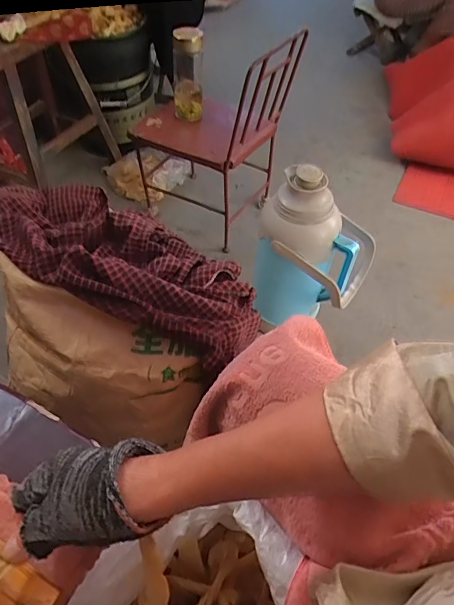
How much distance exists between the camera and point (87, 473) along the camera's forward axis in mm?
311

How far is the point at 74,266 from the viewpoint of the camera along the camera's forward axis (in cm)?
57.1

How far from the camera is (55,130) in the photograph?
1.481 meters

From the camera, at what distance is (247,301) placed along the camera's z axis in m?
0.646

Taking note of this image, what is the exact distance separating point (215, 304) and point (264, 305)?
0.418 meters

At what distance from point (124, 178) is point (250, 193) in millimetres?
384

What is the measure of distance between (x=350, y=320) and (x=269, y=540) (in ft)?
2.475

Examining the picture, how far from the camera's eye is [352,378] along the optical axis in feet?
1.056

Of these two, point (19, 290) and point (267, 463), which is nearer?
point (267, 463)

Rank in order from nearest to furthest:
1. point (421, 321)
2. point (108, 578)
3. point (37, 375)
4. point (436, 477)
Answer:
point (436, 477), point (108, 578), point (37, 375), point (421, 321)

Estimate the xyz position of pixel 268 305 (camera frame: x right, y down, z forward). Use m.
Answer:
(0.093, 0.006, 1.002)

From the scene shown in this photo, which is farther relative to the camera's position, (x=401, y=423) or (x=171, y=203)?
(x=171, y=203)

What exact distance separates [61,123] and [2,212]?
0.919m

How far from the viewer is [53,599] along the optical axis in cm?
32.1

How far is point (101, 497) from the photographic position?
297mm

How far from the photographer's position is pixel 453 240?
123.1cm

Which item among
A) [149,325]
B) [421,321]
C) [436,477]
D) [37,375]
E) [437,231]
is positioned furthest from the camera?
[437,231]

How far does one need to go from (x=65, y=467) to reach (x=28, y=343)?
1.271 ft

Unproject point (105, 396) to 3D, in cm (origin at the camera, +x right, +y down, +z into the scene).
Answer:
(-16.6, 12.9, 61.9)

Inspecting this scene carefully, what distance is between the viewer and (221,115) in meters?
1.171

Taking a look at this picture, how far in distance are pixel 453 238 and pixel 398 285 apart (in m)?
0.234

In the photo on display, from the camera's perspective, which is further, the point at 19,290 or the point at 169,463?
the point at 19,290

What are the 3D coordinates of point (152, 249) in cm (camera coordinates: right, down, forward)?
(-11.6, -8.3, 71.0)
